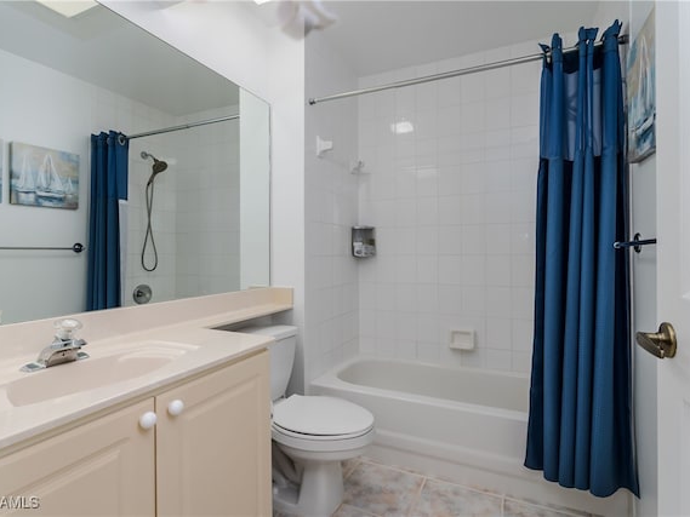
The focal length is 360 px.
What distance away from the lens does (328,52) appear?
2279 millimetres

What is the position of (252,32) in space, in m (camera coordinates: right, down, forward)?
(-0.51, -1.24, 1.97)

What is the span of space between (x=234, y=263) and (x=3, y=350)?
99 cm

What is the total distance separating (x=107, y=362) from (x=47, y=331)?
229mm

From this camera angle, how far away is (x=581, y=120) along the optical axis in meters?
1.49

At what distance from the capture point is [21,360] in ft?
3.37

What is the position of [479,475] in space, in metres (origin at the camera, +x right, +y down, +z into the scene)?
(0.64, 1.04, 1.73)

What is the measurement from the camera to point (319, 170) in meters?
2.18

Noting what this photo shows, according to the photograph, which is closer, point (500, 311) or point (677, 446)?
point (677, 446)

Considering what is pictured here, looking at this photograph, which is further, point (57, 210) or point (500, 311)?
point (500, 311)

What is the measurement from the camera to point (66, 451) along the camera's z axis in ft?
2.21

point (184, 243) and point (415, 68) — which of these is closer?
point (184, 243)

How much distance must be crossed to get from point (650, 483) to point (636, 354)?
439mm

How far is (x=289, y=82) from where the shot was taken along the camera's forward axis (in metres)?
2.06

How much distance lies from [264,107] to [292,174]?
44cm

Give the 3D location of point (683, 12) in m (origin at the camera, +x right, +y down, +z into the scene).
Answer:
(0.58, -0.42, 0.62)

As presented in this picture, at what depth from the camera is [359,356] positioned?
2.63 metres

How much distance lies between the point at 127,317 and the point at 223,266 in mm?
556

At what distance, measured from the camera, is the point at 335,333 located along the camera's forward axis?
235 centimetres

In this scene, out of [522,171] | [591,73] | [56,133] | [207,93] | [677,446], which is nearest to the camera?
[677,446]

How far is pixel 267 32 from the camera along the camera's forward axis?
2.07m

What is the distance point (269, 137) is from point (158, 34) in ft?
2.41

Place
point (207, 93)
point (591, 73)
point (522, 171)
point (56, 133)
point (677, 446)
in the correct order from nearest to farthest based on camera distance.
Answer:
1. point (677, 446)
2. point (56, 133)
3. point (591, 73)
4. point (207, 93)
5. point (522, 171)
